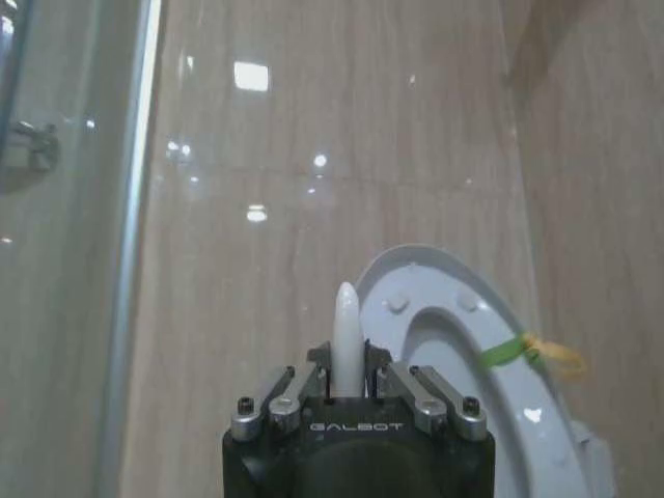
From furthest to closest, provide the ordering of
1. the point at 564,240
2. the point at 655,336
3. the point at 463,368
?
the point at 564,240, the point at 655,336, the point at 463,368

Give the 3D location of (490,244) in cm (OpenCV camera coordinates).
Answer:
(46.4, -2.0, 98.0)

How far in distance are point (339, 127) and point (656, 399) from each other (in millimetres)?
873

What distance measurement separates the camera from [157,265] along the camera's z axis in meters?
0.791

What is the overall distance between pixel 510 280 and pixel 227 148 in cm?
84.8

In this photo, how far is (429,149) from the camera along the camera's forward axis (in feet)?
3.362

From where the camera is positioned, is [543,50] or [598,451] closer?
[598,451]

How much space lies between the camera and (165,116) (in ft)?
2.934

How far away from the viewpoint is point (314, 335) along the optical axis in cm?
81.3

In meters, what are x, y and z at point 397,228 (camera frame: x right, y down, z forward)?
(0.182, -0.052, 0.939)

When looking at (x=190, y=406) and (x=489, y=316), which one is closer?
(x=489, y=316)

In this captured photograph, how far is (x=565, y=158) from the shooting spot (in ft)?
2.984

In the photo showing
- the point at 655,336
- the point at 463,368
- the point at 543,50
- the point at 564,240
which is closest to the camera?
the point at 463,368

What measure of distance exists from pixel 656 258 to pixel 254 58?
3.462ft

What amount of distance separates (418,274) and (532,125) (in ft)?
2.276

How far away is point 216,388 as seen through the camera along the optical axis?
0.744 m

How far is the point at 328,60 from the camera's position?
104.3cm

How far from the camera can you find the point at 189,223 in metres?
0.833

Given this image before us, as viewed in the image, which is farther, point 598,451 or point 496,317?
point 598,451

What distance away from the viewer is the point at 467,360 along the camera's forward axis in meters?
0.597

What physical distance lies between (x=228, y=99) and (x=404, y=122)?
523 mm

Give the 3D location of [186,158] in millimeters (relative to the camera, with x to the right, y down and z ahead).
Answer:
(-384, -188, 877)

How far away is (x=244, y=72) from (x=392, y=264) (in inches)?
25.38
